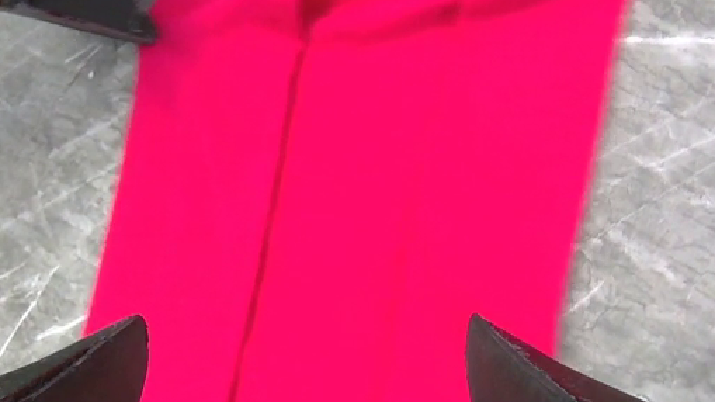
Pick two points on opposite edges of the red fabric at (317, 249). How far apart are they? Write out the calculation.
Physical size ≈ 26.3 cm
Edge pixels: (115, 210), (563, 298)
Size in pixels = √((563 − 115)² + (298 − 210)²) = 457 px
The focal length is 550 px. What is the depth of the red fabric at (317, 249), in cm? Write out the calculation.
Distance from the camera = focal length × physical size / size in pixels = 550 × 26.3 / 457 = 31.7 cm
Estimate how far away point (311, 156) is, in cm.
31.4
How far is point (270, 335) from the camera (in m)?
0.312
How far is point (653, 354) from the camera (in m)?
0.270
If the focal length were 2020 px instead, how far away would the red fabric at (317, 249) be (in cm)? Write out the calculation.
Distance from the camera = focal length × physical size / size in pixels = 2020 × 26.3 / 457 = 116.2 cm
